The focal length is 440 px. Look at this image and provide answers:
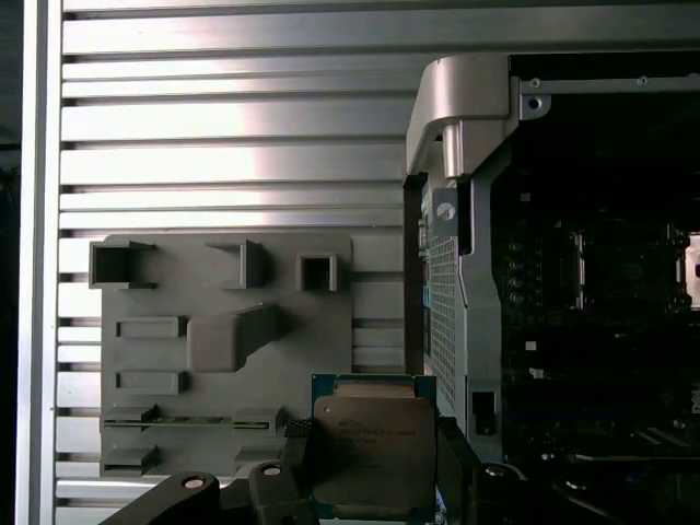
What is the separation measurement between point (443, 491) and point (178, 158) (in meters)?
0.350

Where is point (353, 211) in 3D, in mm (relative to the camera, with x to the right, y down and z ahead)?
(5, -48, 376)

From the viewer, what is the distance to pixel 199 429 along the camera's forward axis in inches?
14.57

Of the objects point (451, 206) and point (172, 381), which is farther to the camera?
point (172, 381)

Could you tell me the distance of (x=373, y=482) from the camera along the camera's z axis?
0.492ft

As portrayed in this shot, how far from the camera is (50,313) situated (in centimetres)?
38.7

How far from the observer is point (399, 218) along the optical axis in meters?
0.374

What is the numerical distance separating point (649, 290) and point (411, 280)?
0.187 m

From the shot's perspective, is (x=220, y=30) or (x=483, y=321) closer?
(x=483, y=321)

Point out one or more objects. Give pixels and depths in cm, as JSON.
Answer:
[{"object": "cpu", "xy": [373, 436], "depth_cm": 15.1}]

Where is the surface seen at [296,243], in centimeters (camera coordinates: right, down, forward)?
(-4.4, -2.0, 37.3)

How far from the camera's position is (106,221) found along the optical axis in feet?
1.271

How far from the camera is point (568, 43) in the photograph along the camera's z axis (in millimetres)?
371

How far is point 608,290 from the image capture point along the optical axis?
0.342 m

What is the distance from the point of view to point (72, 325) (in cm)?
38.8

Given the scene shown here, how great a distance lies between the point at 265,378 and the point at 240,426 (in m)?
0.043

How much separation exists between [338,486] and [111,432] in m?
0.308

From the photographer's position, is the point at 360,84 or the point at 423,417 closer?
the point at 423,417
